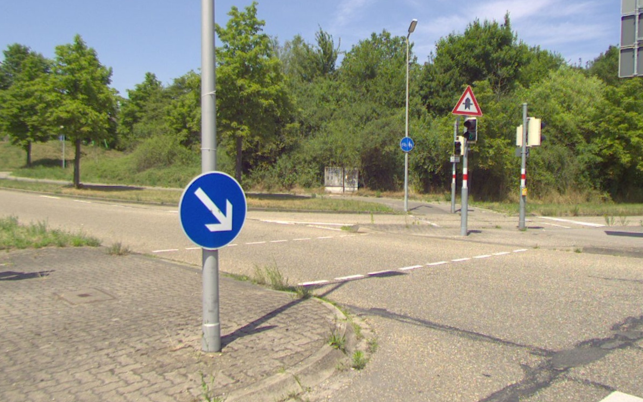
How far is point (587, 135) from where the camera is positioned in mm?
35698

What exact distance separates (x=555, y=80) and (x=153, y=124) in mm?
30889

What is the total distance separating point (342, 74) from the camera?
42.1 meters

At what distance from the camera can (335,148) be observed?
31292mm

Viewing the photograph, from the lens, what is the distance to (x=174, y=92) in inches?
1834

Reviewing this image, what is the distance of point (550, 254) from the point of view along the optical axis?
35.1 feet

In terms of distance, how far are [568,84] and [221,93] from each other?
23.6 m

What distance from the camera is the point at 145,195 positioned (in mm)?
27510

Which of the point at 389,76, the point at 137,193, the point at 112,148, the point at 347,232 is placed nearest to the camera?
the point at 347,232

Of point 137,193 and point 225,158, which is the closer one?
point 137,193

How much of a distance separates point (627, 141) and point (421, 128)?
1227cm

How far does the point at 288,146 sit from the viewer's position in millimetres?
34059

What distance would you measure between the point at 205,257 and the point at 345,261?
101 inches

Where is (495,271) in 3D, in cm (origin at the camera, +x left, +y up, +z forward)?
(-278, -107, 870)

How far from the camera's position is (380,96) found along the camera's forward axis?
118 ft

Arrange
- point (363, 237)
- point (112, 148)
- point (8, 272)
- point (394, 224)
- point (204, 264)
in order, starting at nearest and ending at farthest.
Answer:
point (8, 272) < point (204, 264) < point (363, 237) < point (394, 224) < point (112, 148)

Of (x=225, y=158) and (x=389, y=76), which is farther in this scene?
(x=389, y=76)

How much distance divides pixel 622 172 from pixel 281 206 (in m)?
22.2

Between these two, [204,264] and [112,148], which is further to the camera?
[112,148]

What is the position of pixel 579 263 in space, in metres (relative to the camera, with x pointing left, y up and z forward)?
(-4.52, -1.04, 9.61)

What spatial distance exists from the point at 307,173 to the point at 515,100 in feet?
44.0

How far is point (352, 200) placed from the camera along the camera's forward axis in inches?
1095

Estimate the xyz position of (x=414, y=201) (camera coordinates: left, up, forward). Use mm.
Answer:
(-4884, -19, 28429)
